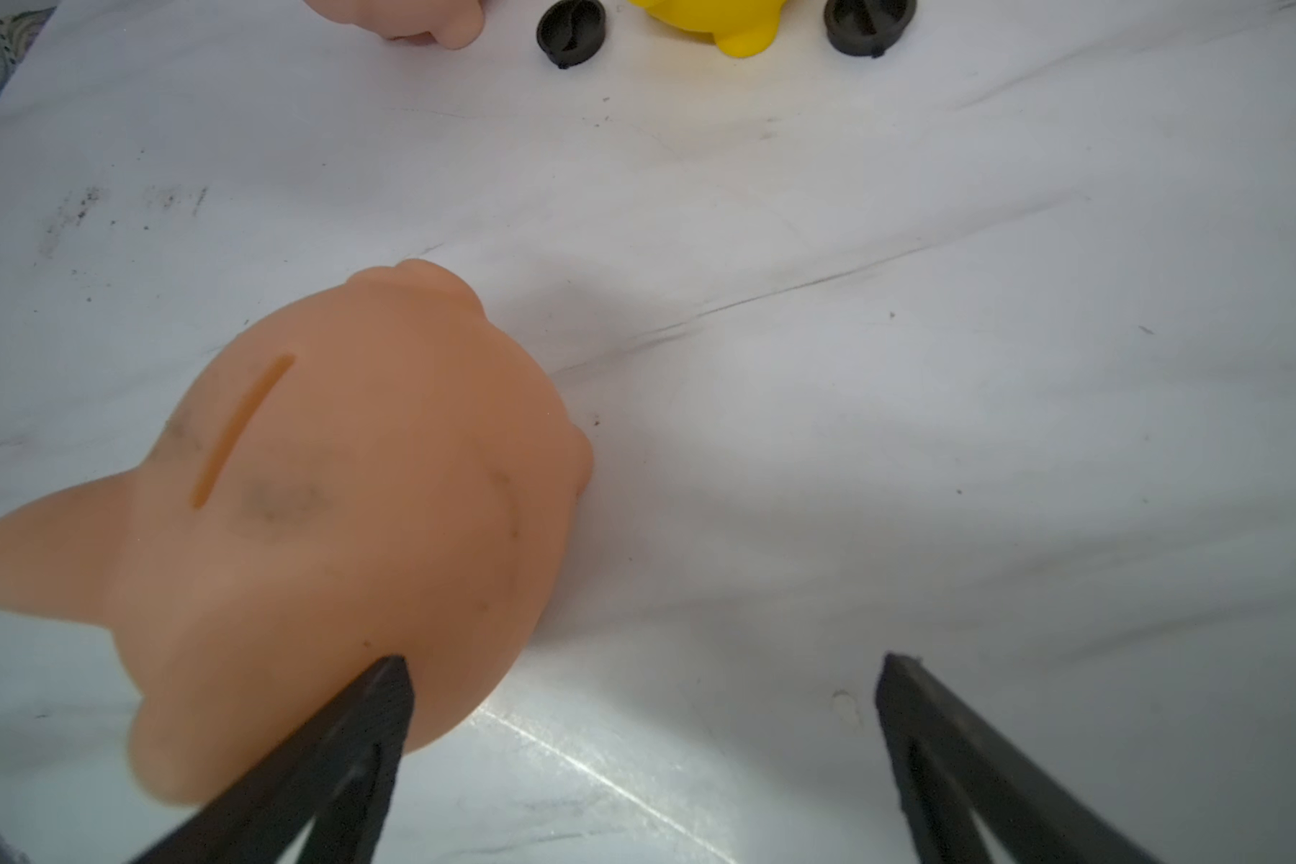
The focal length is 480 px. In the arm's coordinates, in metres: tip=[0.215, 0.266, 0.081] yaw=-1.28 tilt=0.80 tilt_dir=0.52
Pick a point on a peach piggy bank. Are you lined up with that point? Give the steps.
Peach piggy bank: at (336, 520)
Where the gripper would land, going straight down: (691, 645)
Error right in the picture ~ -0.046 m
Error up in the picture ~ 0.028 m
Picture right, in the arm's axes = (cos(yaw), sin(yaw)) = (cos(-1.28), sin(-1.28)) = (0.287, -0.958)
Picture up, in the arm's axes = (-sin(yaw), cos(yaw)) = (0.958, 0.287)
Move = error right * picture right + error up * picture up = -0.046 * (0.287, -0.958) + 0.028 * (0.958, 0.287) = (0.014, 0.052) m
Target = tip + move = (0.215, 0.266) + (0.014, 0.052) = (0.229, 0.318) m
Length of the move = sqrt(0.014**2 + 0.052**2) = 0.054 m
Lined up (within 0.02 m)? 0.054 >= 0.02, so no
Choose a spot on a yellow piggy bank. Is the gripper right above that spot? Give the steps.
Yellow piggy bank: at (735, 31)
Where the gripper would land, going straight down: (691, 645)
Error right in the picture ~ 0.028 m
Error up in the picture ~ 0.226 m
Picture right, in the arm's axes = (cos(yaw), sin(yaw)) = (cos(-1.28), sin(-1.28)) = (0.287, -0.958)
Picture up, in the arm's axes = (-sin(yaw), cos(yaw)) = (0.958, 0.287)
Move = error right * picture right + error up * picture up = 0.028 * (0.287, -0.958) + 0.226 * (0.958, 0.287) = (0.225, 0.038) m
Target = tip + move = (0.215, 0.266) + (0.225, 0.038) = (0.440, 0.304) m
Length of the move = sqrt(0.225**2 + 0.038**2) = 0.228 m
Lined up (within 0.02 m)? 0.228 >= 0.02, so no
